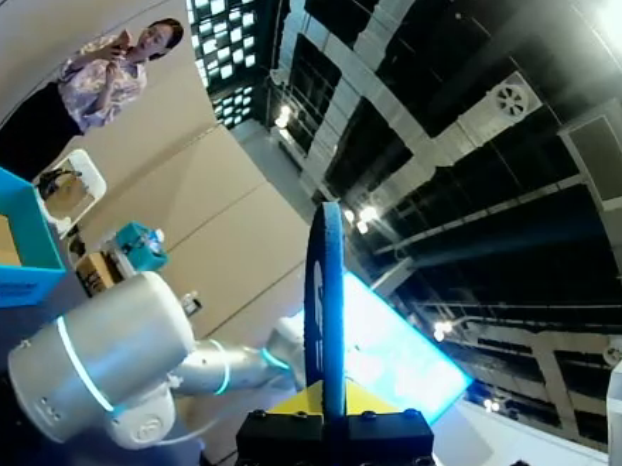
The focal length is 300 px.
Distance of the surface at x=567, y=366 from the lens?

3.65 m

How far away does the surface at x=503, y=216 sit from the point where this was shot?

3.93 m

Please determine how far apart the surface at x=503, y=216 and the surface at x=567, y=366 are.

3.31 m

